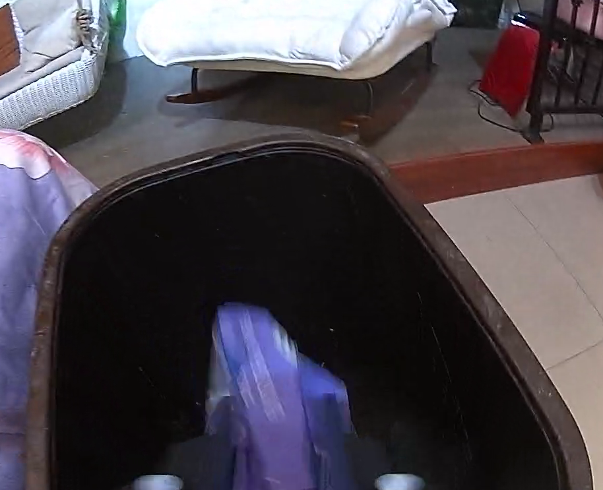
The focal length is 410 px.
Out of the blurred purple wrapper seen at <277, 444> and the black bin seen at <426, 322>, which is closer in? the blurred purple wrapper
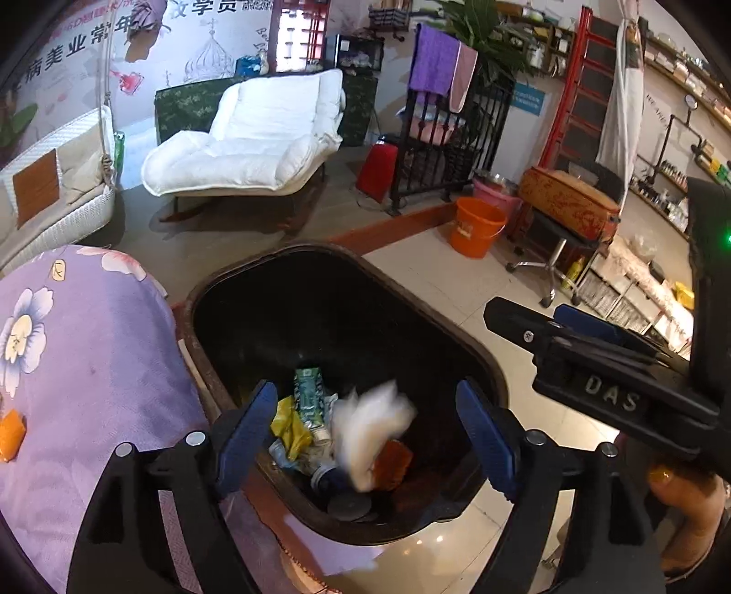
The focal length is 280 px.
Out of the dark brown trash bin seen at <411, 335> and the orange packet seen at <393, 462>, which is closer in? the dark brown trash bin
